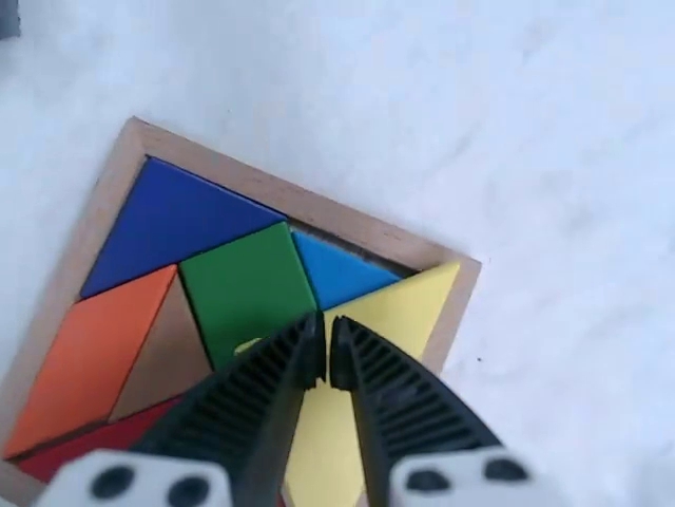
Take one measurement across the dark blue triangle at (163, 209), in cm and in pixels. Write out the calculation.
Actual span ≈ 3.5 cm
Opposite edges: (145, 162), (183, 259)
Span in the image = √((183 − 145)² + (259 − 162)²) = 104 px
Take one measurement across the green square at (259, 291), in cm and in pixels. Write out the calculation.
Actual span ≈ 3.8 cm
Opposite edges: (196, 316), (306, 273)
Span in the image = √((306 − 196)² + (316 − 273)²) = 118 px
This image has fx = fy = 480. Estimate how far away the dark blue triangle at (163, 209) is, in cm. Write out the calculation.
Depth = focal length × actual span / span in the image = 480 × 3.5 / 104 = 16.2 cm
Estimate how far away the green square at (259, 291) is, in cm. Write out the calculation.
Depth = focal length × actual span / span in the image = 480 × 3.8 / 118 = 15.5 cm
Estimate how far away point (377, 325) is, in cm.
15.5
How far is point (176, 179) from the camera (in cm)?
16.1
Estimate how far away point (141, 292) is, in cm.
15.5
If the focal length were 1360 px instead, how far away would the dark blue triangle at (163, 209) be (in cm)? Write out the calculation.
Depth = focal length × actual span / span in the image = 1360 × 3.5 / 104 = 45.8 cm
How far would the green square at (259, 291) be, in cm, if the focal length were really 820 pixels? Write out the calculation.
Depth = focal length × actual span / span in the image = 820 × 3.8 / 118 = 26.4 cm
